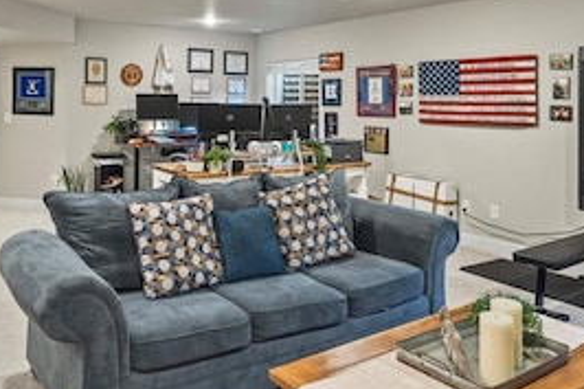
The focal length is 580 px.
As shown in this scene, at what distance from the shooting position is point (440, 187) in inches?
221

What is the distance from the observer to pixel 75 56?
22.1 ft

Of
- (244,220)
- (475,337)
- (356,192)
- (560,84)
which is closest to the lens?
(475,337)

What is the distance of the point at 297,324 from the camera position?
2.79 meters

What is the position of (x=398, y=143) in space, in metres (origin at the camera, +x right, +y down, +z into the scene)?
(1.11, -0.58, 6.25)

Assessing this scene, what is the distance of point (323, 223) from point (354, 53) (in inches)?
146

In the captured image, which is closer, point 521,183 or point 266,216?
point 266,216

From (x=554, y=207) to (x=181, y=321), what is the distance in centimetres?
366

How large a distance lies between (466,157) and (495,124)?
0.45 meters

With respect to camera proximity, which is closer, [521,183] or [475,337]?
[475,337]

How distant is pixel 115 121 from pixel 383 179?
332cm

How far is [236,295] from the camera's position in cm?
280

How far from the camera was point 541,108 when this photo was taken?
4980mm

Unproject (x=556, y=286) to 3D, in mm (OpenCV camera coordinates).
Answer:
(1959, 642, 4667)

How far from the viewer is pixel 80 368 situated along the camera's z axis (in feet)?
7.44

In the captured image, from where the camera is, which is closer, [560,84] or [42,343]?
[42,343]

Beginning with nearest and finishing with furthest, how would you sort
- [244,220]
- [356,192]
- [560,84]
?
[244,220]
[560,84]
[356,192]

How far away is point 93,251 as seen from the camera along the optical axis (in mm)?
2777

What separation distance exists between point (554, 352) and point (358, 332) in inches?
42.6

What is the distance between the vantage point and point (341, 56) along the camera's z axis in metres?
6.77

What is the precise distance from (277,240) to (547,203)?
9.35ft

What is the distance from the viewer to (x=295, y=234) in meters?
3.29

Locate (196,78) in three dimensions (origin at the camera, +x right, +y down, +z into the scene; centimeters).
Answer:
(-132, -162, 768)
